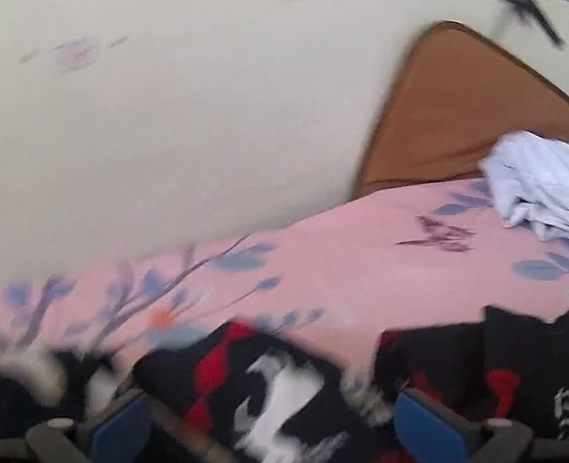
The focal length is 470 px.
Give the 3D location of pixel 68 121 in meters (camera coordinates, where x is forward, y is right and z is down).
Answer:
(0.366, -0.186, -0.100)

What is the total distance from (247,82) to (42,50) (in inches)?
7.33

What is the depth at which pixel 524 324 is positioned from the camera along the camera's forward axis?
24.9 cm

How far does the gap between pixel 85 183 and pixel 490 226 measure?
38.3 centimetres

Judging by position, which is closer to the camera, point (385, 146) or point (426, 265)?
point (426, 265)

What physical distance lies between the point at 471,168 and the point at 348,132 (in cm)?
16.6

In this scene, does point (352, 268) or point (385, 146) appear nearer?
point (352, 268)

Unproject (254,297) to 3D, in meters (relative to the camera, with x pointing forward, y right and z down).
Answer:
(0.374, -0.024, 0.054)

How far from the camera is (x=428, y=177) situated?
1.658ft

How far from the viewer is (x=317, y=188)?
1.600 feet

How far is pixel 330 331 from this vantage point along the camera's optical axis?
12.88 inches

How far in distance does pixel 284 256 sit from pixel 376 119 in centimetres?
17.8

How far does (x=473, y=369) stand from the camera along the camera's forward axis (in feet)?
0.757

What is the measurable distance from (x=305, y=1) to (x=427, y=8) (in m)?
0.138

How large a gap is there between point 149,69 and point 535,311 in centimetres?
37.0

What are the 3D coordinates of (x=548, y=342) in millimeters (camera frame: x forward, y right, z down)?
(234, 156, 61)

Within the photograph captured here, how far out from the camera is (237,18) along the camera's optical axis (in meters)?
0.379

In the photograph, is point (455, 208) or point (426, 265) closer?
point (426, 265)

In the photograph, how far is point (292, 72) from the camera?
42.1cm

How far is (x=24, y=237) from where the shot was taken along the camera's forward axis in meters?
0.393

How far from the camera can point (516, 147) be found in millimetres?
464
